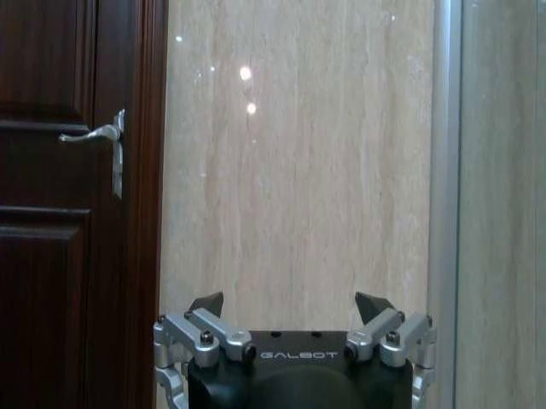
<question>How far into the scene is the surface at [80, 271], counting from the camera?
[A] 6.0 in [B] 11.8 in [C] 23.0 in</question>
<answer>C</answer>
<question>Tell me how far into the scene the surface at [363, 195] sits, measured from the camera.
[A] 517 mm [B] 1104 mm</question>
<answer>A</answer>
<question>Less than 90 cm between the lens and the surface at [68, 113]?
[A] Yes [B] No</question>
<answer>A</answer>
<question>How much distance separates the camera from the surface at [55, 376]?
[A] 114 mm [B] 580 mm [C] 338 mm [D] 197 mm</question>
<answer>B</answer>
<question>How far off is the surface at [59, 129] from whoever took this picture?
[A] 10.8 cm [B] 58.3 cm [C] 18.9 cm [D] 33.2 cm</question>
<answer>B</answer>
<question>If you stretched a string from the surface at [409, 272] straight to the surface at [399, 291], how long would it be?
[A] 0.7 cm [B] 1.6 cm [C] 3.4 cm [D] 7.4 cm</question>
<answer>C</answer>
